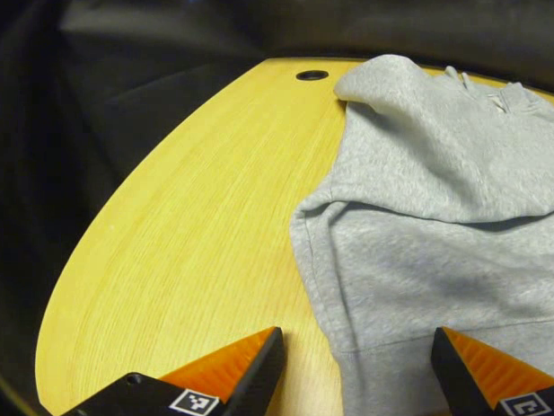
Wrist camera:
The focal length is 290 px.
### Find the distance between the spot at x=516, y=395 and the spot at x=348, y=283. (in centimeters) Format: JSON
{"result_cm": 10.9}

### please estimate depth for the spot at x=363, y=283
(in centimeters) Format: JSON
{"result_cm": 14.8}

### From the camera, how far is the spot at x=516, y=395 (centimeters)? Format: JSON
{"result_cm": 4.9}

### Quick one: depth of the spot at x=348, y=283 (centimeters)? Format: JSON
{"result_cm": 15.0}

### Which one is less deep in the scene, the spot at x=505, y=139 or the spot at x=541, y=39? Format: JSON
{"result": "spot at x=505, y=139"}

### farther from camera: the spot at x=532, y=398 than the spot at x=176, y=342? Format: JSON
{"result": false}

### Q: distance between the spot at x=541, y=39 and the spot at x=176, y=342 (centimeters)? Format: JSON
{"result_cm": 69.2}

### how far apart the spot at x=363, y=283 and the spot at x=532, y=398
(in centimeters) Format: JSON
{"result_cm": 11.1}

